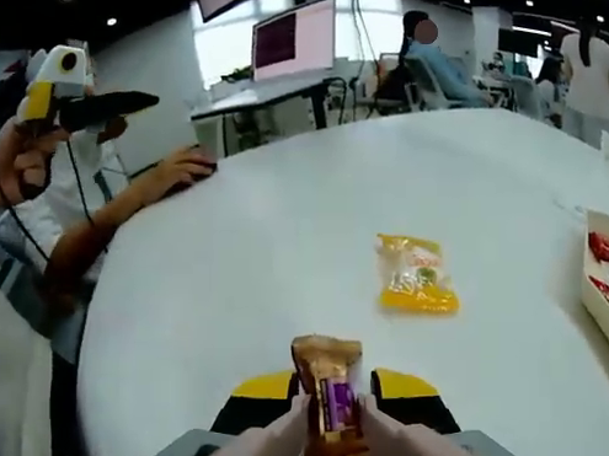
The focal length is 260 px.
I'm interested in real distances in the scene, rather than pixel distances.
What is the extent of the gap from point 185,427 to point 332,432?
9.9 centimetres

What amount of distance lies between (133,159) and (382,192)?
469.5 cm

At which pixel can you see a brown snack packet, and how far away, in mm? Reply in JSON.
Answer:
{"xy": [330, 404], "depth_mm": 97}

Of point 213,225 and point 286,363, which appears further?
point 213,225

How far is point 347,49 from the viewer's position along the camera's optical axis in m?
3.908

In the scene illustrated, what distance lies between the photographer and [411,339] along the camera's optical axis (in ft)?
0.453

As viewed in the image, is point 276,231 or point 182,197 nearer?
point 276,231

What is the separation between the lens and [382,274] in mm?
186

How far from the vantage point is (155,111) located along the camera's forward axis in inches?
135.95

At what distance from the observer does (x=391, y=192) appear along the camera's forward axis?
280 millimetres

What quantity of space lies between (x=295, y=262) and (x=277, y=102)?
1.281 feet

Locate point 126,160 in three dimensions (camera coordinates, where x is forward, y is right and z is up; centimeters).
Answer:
(360.8, -308.6, 121.8)

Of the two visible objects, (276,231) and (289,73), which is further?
(289,73)

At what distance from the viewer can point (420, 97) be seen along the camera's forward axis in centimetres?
167.0

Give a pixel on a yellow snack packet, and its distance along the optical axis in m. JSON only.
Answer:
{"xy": [416, 275], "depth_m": 0.160}

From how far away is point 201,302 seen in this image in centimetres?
19.8

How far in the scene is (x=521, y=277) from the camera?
0.150m

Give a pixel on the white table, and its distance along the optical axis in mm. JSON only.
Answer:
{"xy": [245, 255], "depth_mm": 237}

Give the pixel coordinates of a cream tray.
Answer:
(602, 304)

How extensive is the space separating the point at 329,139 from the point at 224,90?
2.104 metres

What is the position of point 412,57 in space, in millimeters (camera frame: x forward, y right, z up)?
(1290, 637, 1112)
